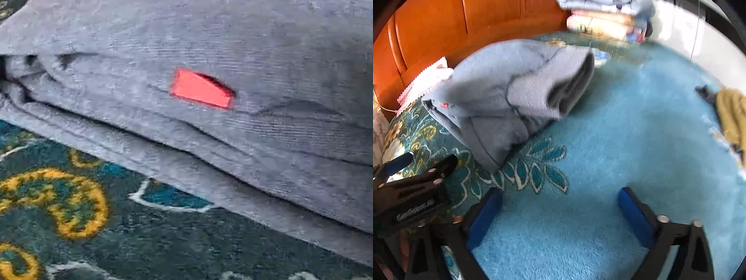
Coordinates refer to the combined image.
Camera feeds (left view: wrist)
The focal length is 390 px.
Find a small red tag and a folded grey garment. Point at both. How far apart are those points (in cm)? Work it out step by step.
Small red tag: pixel (201, 91), depth ≈ 12.3 cm
Folded grey garment: pixel (285, 62), depth ≈ 10.5 cm
Difference in the image plane ≈ 2.4 cm
Depth difference = 12.3 − 10.5 = 1.8 cm
Distance = √(difference in the image plane² + depth difference²) = √(2.4² + 1.8²) = 3.0 cm
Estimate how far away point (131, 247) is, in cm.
12.9
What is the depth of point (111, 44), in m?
0.13
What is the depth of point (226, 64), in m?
0.11
